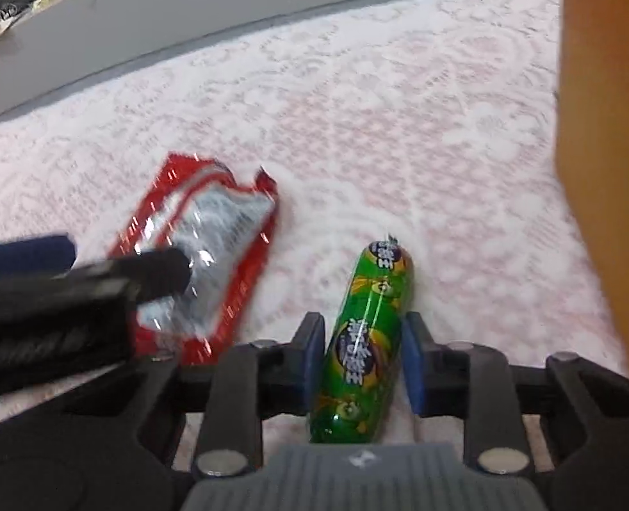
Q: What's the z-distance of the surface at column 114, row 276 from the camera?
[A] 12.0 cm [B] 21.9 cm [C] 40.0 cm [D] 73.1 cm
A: A
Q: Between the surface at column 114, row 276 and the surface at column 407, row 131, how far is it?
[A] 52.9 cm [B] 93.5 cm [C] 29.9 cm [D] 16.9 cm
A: D
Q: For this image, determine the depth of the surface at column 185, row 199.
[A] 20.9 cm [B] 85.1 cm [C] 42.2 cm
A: A
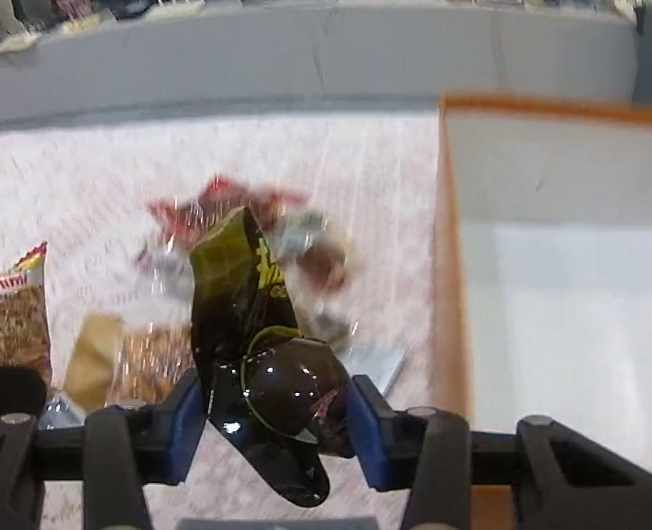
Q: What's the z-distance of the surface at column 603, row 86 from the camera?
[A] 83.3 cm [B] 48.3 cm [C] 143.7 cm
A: C
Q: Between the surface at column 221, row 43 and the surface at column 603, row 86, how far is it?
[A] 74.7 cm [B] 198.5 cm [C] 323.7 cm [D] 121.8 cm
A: D
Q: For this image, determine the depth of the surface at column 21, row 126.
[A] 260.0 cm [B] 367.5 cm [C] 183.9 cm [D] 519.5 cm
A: C
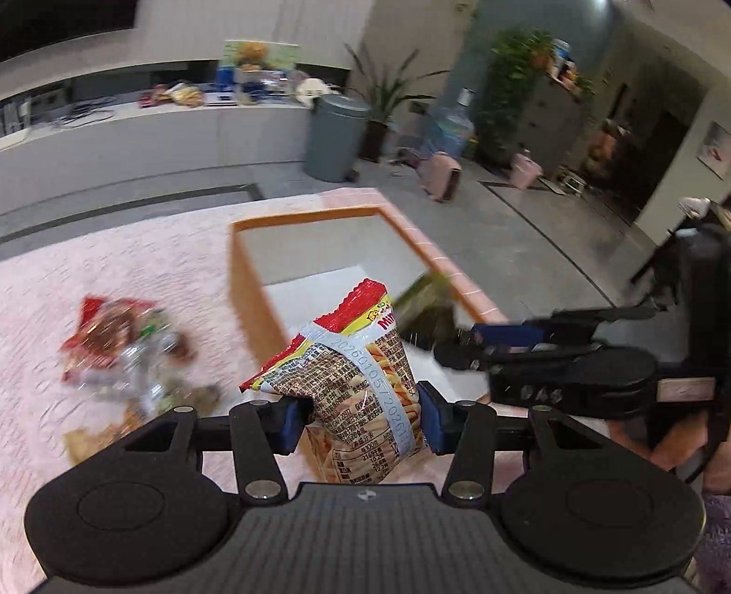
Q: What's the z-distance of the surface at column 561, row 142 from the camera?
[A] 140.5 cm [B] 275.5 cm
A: B
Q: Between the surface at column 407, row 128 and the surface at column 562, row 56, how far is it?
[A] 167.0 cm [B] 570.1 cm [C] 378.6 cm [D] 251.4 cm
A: A
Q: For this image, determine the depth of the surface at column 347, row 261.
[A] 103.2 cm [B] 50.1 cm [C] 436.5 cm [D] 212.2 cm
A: B
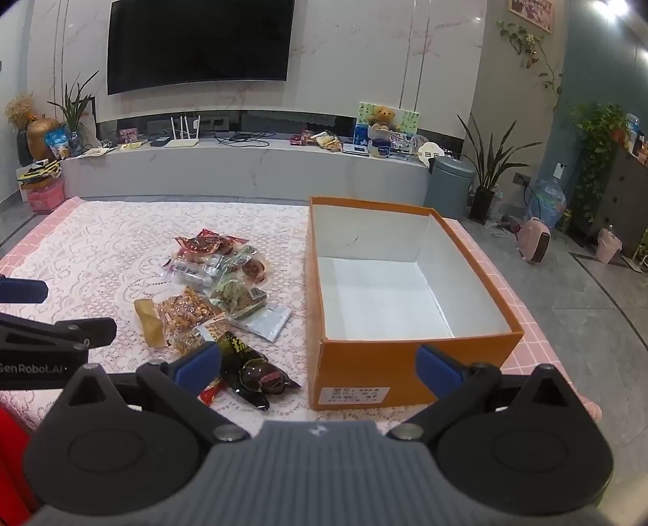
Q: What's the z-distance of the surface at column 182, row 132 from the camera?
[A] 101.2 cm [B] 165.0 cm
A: B
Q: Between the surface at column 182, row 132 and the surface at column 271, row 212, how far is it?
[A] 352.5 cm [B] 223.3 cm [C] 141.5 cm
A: C
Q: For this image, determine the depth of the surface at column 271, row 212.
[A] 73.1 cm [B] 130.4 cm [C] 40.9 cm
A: A
